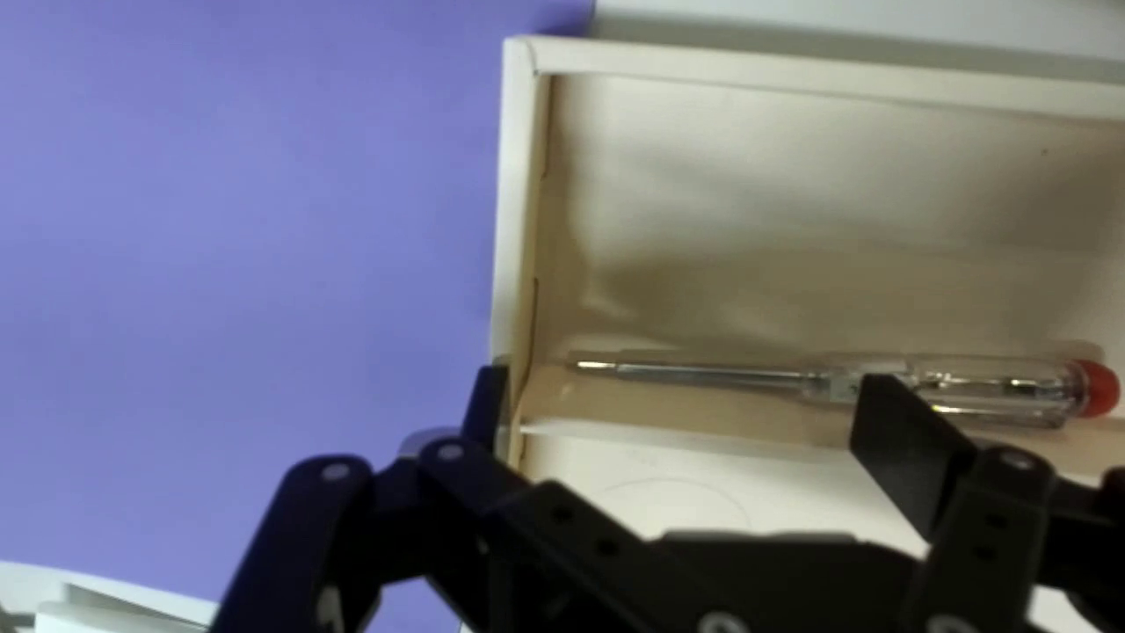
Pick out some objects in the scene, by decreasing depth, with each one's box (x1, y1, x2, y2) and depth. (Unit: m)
purple paper sheet: [0, 0, 591, 599], 0.184 m
clear screwdriver: [570, 353, 1120, 428], 0.171 m
white cardboard box: [491, 37, 1125, 554], 0.168 m

